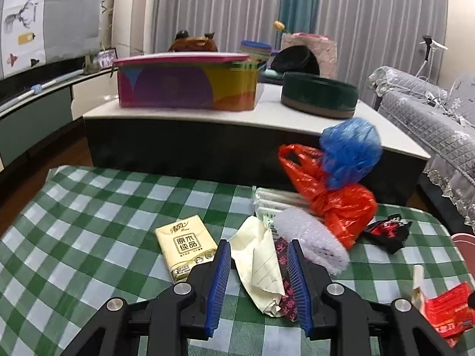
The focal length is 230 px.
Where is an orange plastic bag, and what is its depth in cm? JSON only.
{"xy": [347, 210], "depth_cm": 24.1}
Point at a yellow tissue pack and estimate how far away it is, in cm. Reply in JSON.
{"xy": [186, 244], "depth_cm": 20.7}
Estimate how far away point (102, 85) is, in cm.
116.2
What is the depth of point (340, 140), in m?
0.22
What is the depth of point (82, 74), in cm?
100.7
